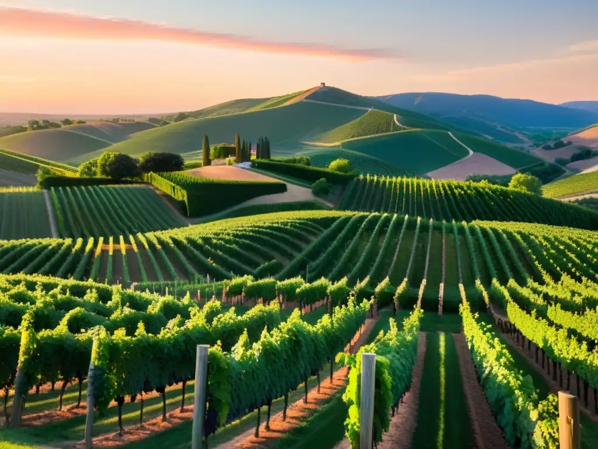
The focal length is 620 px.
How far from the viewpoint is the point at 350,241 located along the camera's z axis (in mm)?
55750

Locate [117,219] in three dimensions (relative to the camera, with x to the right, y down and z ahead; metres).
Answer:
(-19.29, -0.53, 65.56)

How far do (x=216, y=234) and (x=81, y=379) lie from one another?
3621cm

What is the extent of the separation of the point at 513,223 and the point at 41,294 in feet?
168

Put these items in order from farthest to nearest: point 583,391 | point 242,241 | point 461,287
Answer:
1. point 242,241
2. point 461,287
3. point 583,391

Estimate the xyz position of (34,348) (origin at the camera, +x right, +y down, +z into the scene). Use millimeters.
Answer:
(-7503, 3499, 17516)

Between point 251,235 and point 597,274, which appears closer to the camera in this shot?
point 597,274

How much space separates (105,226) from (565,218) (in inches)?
2195

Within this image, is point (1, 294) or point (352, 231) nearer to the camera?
point (1, 294)

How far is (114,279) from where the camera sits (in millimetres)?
44375

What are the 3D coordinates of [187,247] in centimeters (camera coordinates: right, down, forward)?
(-926, 191, 5119)

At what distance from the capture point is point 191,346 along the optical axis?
19016 millimetres

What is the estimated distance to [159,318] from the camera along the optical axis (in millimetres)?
24500

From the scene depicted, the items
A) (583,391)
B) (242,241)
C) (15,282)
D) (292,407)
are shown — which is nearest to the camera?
(292,407)

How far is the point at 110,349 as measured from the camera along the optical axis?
16766 millimetres

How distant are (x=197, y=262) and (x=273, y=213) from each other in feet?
78.0

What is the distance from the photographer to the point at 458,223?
2514 inches

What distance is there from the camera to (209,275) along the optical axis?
47469 millimetres

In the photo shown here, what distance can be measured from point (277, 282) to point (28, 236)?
31304mm

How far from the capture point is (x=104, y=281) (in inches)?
1708

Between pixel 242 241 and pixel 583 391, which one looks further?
pixel 242 241

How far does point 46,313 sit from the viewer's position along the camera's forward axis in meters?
22.4

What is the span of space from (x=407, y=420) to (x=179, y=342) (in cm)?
714
